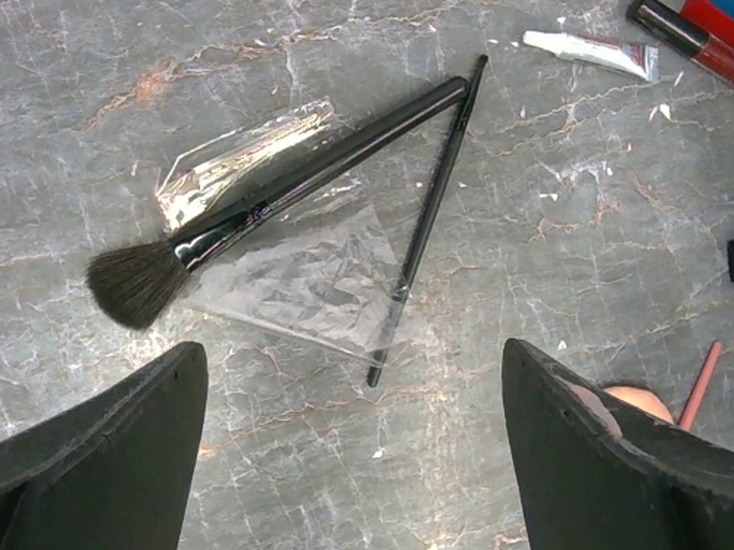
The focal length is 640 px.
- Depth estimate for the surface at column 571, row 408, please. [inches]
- 4.0 in.
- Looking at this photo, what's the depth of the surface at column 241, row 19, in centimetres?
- 28.1 cm.
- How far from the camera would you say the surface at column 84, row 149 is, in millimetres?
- 275 mm.
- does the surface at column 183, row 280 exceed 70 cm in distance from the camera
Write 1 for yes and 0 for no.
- 0
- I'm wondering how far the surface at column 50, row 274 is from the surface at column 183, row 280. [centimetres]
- 5.8 cm.
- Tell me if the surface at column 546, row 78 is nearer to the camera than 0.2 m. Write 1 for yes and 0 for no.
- 0
